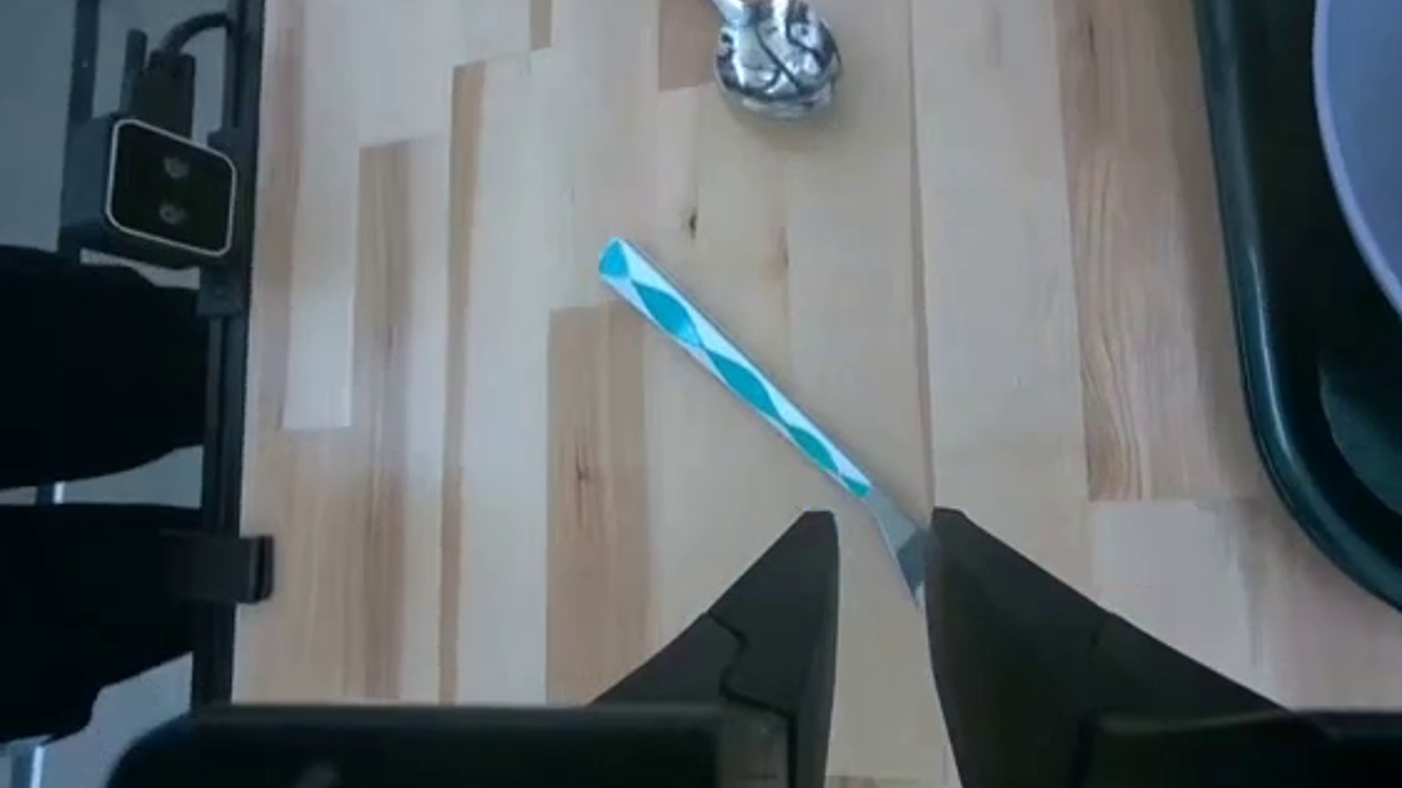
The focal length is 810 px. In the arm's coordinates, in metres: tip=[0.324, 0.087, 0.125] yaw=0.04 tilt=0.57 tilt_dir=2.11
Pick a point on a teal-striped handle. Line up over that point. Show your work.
Teal-striped handle: pixel (737, 375)
Spot straight below the gripper: (975, 524)
Gap right in the picture ~ -0.071 m
Gap up in the picture ~ 0.047 m
Picture right, in the arm's axes = (cos(yaw), sin(yaw)) = (cos(0.04), sin(0.04)) = (0.999, 0.040)
Picture up, in the arm's axes = (-sin(yaw), cos(yaw)) = (-0.040, 0.999)
Move = gap right * picture right + gap up * picture up = -0.071 * (0.999, 0.040) + 0.047 * (-0.040, 0.999) = (-0.073, 0.044) m
New position = tip + move = (0.324, 0.087) + (-0.073, 0.044) = (0.251, 0.131) m
Distance to move = sqrt((-0.073)**2 + 0.044**2) = 0.085 m
Lined up before the move (within 0.02 m)? 0.085 >= 0.02, so no
